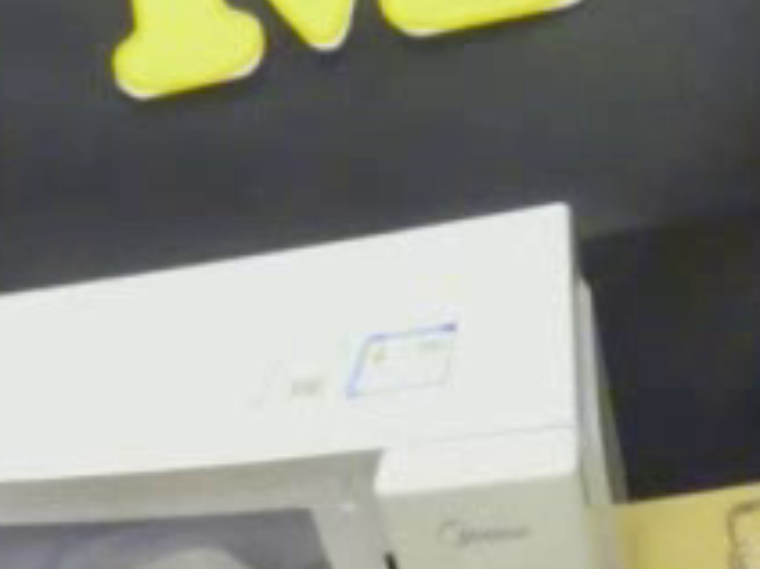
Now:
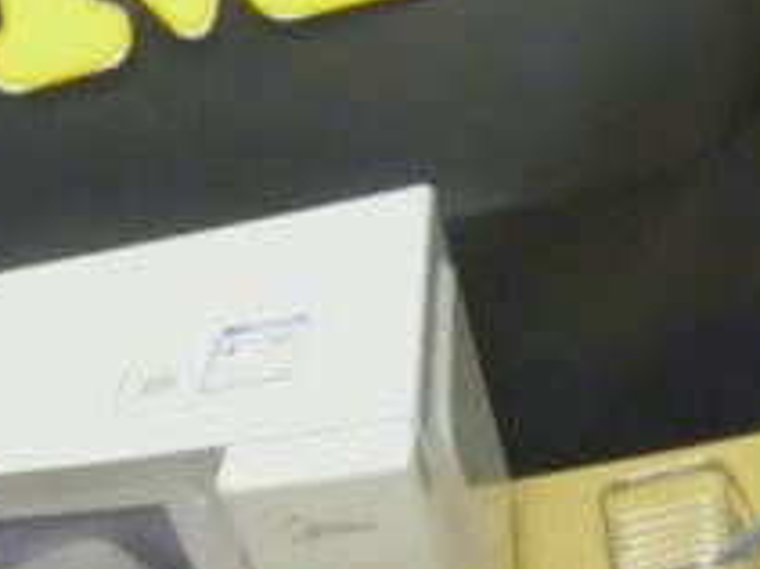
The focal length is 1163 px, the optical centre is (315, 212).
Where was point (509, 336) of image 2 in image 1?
[631, 358]
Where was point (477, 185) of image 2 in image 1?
[606, 206]
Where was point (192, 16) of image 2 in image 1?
[326, 28]
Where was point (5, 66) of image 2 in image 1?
[134, 71]
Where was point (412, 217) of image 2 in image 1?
[552, 234]
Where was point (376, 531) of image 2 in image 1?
[531, 538]
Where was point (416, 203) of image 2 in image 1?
[554, 220]
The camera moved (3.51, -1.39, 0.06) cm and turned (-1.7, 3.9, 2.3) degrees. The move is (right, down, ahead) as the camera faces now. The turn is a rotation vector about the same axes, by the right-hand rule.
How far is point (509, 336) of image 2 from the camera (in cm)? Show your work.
Match in image 1: (631, 358)
Lens distortion: too large to triangulate
Depth by eye ≈ 88.4 cm
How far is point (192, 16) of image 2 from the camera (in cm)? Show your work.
Match in image 1: (326, 28)
Lens distortion: too large to triangulate
Depth by eye ≈ 85.2 cm
